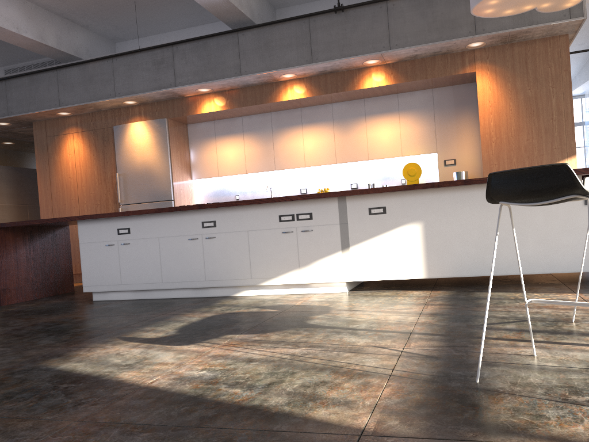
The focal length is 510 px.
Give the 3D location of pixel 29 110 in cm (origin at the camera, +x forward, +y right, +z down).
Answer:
(786, -443, -188)

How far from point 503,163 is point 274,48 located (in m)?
3.28

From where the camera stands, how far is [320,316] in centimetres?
371

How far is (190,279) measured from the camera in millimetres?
5317

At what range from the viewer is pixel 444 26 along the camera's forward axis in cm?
603

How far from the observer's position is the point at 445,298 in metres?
4.10

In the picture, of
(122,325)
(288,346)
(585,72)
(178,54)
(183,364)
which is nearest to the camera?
(183,364)

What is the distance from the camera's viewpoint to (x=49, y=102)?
775cm

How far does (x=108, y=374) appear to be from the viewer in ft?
8.42

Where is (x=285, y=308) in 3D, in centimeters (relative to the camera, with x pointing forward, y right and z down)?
(419, -26, 63)

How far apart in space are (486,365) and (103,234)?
461 cm

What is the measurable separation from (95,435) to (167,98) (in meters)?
6.61

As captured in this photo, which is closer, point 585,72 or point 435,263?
point 435,263

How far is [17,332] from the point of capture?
4030 millimetres

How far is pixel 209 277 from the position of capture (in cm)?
525

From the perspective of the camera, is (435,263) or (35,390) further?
(435,263)

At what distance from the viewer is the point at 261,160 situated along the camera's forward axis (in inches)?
311

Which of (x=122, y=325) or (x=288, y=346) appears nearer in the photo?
(x=288, y=346)

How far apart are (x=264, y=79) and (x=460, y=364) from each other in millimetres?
5606

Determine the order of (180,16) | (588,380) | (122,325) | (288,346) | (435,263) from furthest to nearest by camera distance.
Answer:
(180,16)
(435,263)
(122,325)
(288,346)
(588,380)

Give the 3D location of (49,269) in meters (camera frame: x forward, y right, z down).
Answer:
(6.62, -3.47, 0.48)

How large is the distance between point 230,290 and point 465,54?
415cm

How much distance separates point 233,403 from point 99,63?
22.7 ft
